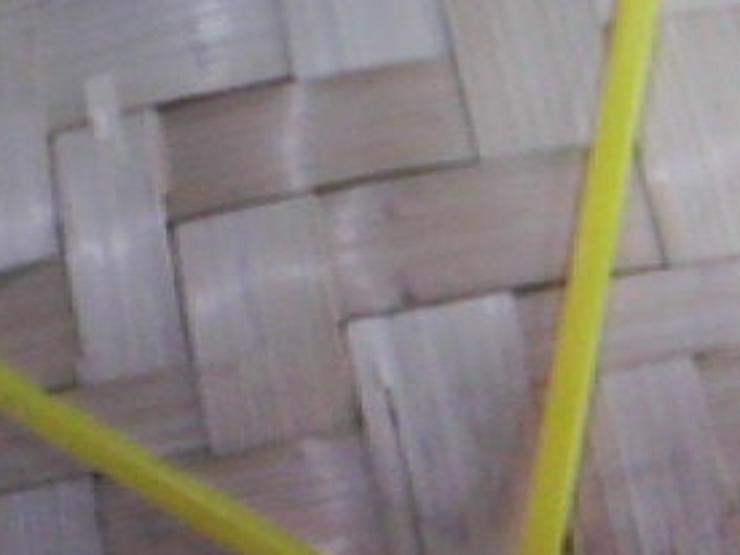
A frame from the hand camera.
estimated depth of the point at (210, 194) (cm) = 14.6
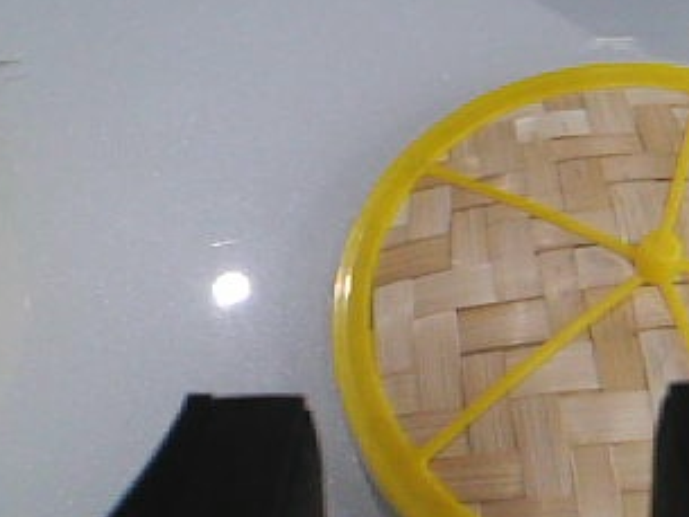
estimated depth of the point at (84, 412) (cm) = 40.5
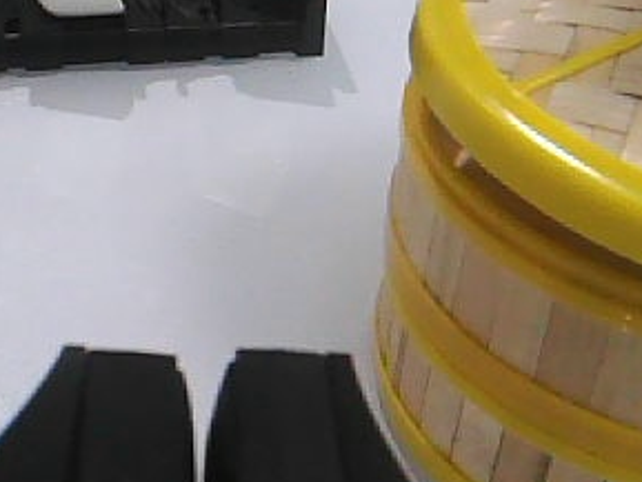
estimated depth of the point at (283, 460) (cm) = 9.6
